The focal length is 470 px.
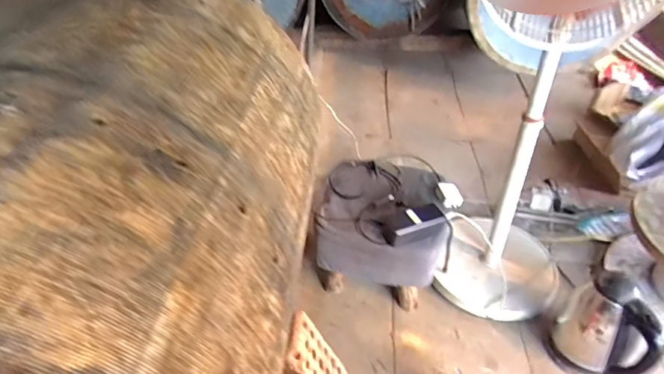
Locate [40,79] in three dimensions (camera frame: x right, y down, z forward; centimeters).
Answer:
(-31.8, -11.7, 51.6)

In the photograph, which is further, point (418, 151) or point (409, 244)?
point (418, 151)

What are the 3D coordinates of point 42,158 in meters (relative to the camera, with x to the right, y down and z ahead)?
(-0.263, -0.026, 0.430)

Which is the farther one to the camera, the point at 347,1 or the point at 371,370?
the point at 347,1

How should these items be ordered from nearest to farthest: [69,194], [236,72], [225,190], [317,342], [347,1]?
[69,194] < [225,190] < [236,72] < [317,342] < [347,1]

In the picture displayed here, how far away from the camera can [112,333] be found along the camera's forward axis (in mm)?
364

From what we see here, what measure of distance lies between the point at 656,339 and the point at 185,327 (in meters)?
0.865

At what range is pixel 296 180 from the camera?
74.5 cm

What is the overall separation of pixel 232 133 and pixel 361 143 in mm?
1026

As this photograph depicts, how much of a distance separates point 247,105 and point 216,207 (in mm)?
209

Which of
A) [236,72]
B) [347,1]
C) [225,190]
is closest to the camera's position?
[225,190]

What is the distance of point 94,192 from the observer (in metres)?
0.430

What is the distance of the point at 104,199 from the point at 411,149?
1.302 meters

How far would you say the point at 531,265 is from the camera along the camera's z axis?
1178mm

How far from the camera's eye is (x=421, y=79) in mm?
2050

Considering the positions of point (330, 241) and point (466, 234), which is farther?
point (466, 234)

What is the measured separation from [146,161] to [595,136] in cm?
158.0

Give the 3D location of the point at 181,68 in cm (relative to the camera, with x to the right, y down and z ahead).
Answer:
(-20.0, -15.8, 62.8)

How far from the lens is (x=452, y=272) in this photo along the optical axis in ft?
3.876

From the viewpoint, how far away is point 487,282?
1165mm

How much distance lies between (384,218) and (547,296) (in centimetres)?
44.6

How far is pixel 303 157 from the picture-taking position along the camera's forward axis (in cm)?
82.0

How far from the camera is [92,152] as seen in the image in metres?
0.461
